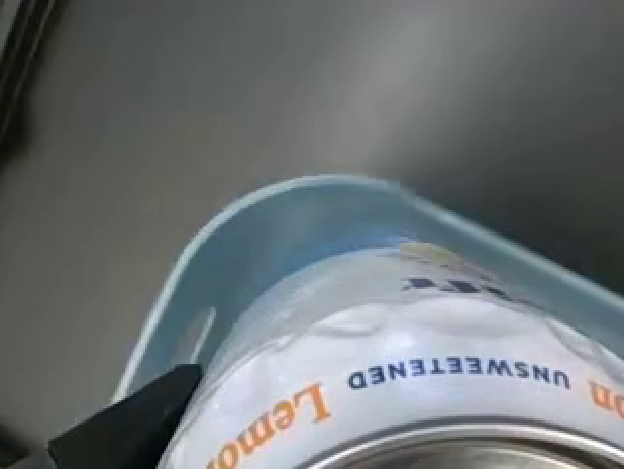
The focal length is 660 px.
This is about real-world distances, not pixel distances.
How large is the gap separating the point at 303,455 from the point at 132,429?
0.029 meters

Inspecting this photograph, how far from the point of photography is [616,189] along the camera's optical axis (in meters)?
0.273

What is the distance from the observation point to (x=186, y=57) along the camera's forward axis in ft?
1.003

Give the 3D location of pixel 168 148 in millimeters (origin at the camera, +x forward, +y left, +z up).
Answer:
(312, 66, 39)

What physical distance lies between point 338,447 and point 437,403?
10 mm

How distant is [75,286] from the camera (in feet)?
1.082

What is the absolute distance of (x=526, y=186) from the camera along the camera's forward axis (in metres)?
0.281

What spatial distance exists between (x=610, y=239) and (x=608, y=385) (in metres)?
0.232

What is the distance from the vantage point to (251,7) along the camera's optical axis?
0.297 meters

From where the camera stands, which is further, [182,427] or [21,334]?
[21,334]

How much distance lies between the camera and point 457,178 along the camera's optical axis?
0.287 m

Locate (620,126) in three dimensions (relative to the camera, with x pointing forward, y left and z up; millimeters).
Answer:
(270, -129, 45)

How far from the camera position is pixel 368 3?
28.7 cm

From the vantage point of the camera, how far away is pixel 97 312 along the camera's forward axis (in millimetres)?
329

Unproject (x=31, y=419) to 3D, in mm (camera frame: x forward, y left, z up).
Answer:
(343, 147, -98)

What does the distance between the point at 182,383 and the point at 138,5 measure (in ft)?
0.831

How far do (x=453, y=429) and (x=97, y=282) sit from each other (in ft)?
0.963

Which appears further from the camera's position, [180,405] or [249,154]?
[249,154]

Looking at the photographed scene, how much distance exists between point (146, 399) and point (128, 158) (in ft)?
0.801

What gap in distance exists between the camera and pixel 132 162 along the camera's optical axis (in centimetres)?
31.6

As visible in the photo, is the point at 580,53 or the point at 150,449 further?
the point at 580,53
